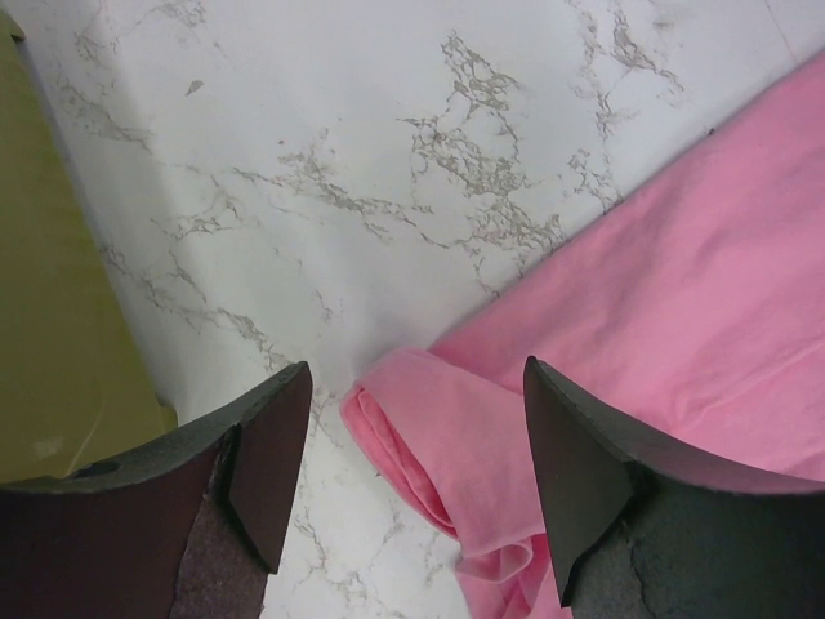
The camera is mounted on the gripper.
Operator: which way to nudge the arm for the pink t-shirt near column 670, row 284, left or right
Robot: right
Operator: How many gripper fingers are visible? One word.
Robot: Two
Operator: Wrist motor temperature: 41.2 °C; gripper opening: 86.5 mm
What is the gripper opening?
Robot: The gripper opening is 86.5 mm.
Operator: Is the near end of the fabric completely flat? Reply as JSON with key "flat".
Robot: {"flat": false}
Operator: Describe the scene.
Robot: A piece of pink fabric, possibly a t-shirt, lies on a white surface with grey marble-like veins. An olive-green object stands along the left edge. Dark gripper fingers reach in from the bottom of the view.
Operator: Find the distance between the pink t-shirt near column 670, row 284 and the camera. I need it in cm. Roughly is fine.
Robot: 26 cm
